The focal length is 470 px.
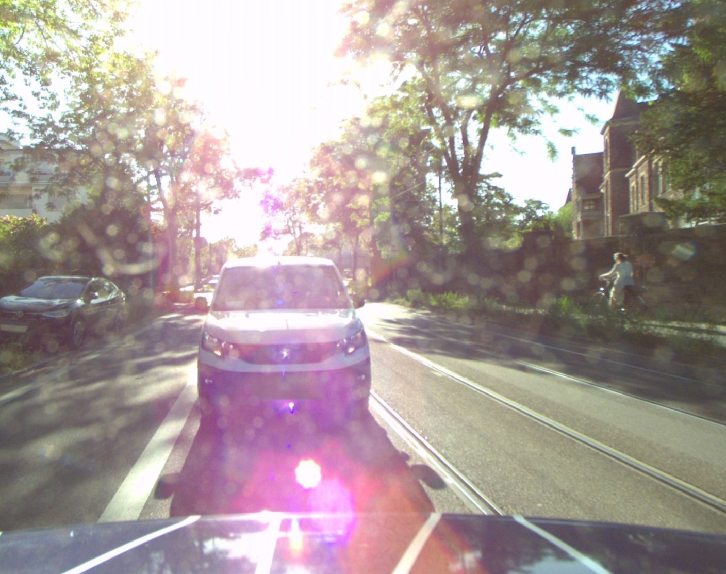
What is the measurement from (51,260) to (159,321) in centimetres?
898

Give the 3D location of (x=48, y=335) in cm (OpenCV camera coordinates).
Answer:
(-644, 99, 856)

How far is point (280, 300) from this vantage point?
5588 mm

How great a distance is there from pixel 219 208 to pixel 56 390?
36331 millimetres

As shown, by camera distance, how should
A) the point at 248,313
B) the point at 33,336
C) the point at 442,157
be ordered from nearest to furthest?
the point at 248,313 → the point at 33,336 → the point at 442,157

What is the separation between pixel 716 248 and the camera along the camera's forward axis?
12292 millimetres

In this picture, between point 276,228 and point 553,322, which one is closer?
point 553,322

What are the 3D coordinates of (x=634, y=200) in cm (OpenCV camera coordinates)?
(2788, -924, 5626)

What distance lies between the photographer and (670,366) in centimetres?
877

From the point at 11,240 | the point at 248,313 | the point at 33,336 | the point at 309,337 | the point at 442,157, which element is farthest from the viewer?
the point at 11,240

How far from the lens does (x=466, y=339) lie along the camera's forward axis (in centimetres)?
1216

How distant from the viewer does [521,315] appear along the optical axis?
14.1 m

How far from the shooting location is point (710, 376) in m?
8.18

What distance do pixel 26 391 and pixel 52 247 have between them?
17.1m

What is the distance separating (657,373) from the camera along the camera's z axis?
8501mm

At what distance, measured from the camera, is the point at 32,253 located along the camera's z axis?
1915cm

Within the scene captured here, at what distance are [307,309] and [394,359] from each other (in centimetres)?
334

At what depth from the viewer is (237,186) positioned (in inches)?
1461

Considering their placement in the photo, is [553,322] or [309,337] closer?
[309,337]

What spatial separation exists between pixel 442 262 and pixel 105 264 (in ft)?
62.4

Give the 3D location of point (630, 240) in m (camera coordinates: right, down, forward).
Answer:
(7.02, -1.29, 14.43)

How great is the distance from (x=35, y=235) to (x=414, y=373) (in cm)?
2016

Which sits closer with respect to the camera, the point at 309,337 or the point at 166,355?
the point at 309,337
